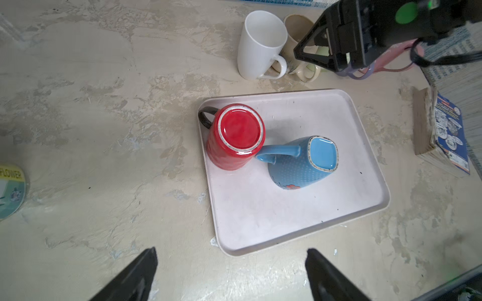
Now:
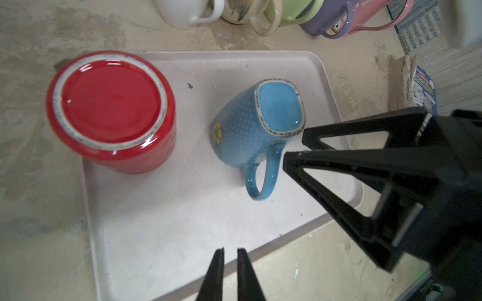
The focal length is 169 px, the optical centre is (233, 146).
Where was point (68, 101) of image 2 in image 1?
[226, 128]
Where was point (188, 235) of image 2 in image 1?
[260, 211]
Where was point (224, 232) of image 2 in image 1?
[282, 213]
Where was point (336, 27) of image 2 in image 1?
[361, 69]
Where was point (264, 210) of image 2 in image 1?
[309, 202]
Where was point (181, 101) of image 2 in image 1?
hidden
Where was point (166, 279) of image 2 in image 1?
[248, 237]
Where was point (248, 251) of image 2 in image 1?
[299, 229]
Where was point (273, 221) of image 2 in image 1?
[316, 210]
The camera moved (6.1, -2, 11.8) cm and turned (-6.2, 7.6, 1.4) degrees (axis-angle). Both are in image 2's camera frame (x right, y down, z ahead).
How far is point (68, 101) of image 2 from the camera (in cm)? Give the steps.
Same point in image 1: (226, 128)
Lens distortion: small
With the camera's turn undone = (226, 128) rotated by (6.2, -7.6, -1.4) degrees = (202, 109)
Shift in x = 202 - 68 = 134 px
Pixels from centre = 202 - 233 = -31 px
Depth = (focal length * move right - pixels from centre * move ahead) / shift = (169 * 6.1 - (-31) * 11.8) / 134 = (1030.9 - (-365.8)) / 134 = 1396.7 / 134 = 10.4 cm
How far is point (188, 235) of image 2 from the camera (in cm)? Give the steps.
Same point in image 1: (260, 211)
Lens distortion: small, but non-square pixels can throw off triangulation
Depth by eye ~ 19.2 cm
